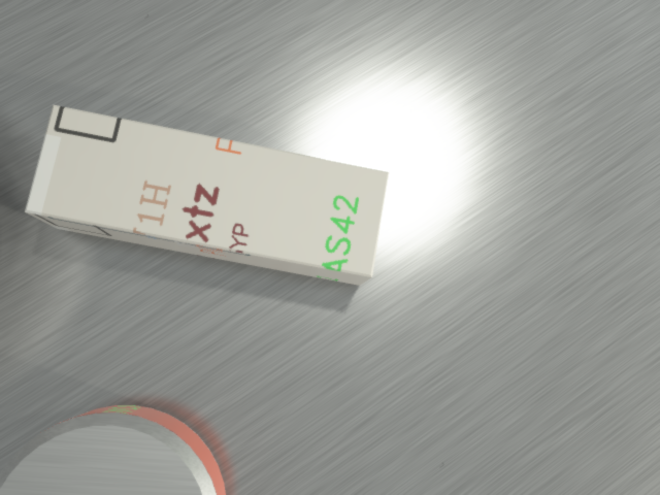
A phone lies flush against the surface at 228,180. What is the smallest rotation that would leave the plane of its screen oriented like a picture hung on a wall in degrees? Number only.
90
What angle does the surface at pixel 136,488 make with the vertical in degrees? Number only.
90
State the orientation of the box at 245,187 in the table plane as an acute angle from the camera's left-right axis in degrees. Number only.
10
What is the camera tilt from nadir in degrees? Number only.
10
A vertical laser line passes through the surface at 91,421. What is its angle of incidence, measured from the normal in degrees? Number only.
44
